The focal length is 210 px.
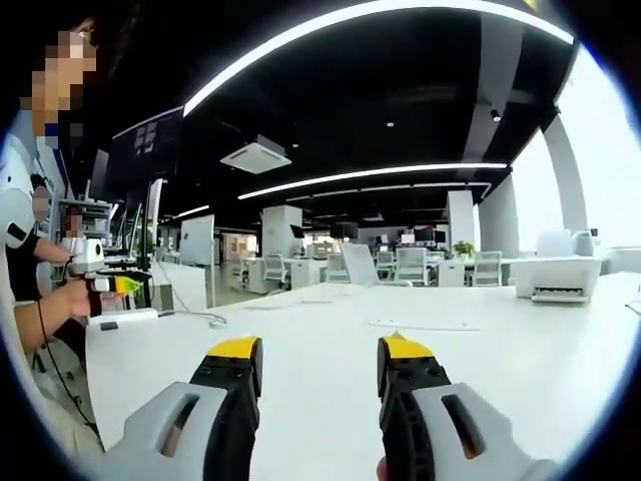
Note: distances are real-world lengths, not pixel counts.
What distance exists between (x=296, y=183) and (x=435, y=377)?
15.071 ft

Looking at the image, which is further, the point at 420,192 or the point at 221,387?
the point at 420,192

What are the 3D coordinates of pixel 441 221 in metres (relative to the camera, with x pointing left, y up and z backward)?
(-3.226, 0.591, -4.927)

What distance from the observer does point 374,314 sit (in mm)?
602

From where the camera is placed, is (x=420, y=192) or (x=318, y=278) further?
(x=420, y=192)

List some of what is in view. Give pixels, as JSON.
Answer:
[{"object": "table", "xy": [521, 350]}]

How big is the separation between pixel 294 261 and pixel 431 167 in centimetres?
319.7

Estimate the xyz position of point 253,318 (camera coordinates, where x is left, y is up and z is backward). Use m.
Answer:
(0.184, -0.207, -0.545)

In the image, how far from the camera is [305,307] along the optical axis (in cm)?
69.1

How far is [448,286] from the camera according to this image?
261.3 centimetres

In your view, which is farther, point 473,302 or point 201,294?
point 201,294

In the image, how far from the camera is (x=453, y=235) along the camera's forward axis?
4.694m

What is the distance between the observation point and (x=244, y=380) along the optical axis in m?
0.067

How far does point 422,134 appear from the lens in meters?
2.746

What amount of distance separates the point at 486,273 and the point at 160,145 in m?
3.638

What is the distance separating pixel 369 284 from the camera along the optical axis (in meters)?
1.572

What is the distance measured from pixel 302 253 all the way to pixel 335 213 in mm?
1274

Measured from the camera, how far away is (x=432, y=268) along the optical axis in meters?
2.968
